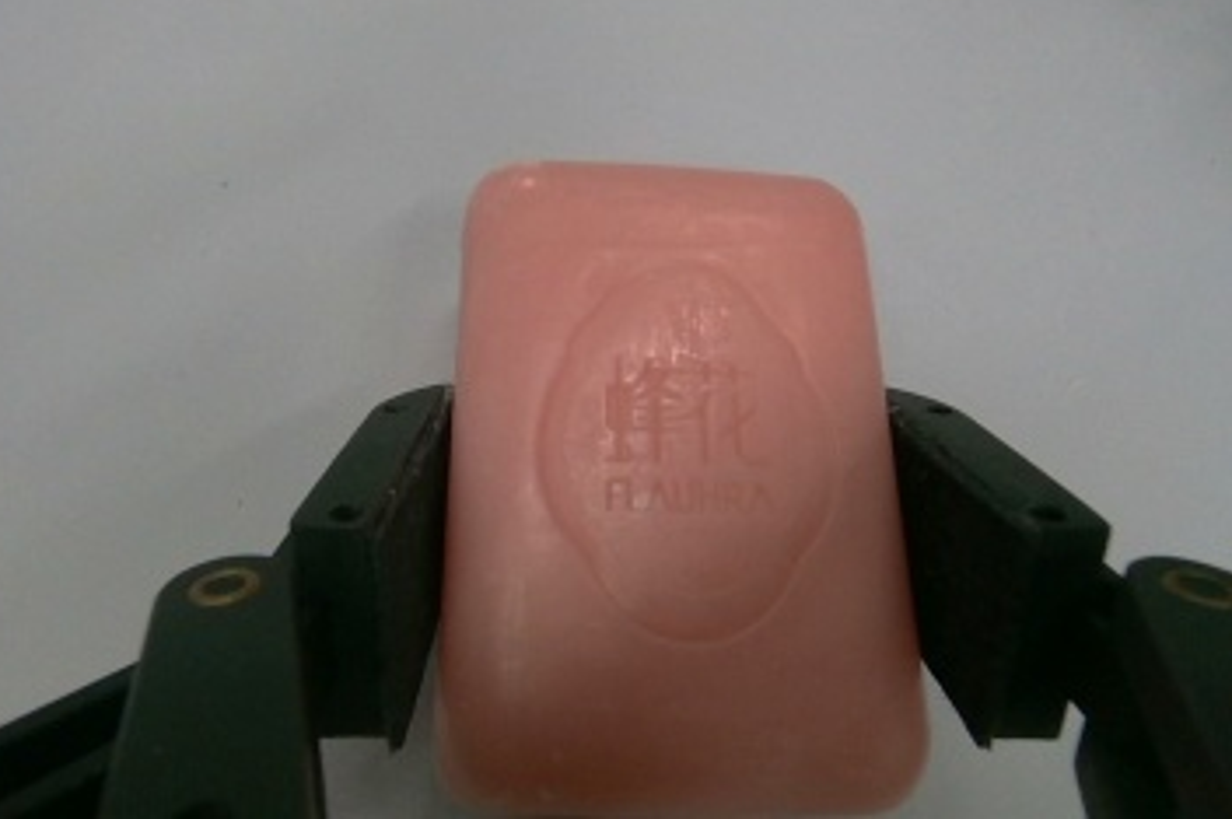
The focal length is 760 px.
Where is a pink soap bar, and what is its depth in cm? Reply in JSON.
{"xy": [677, 649], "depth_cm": 7.1}
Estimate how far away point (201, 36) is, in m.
0.131
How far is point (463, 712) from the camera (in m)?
0.072
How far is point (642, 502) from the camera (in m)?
0.074
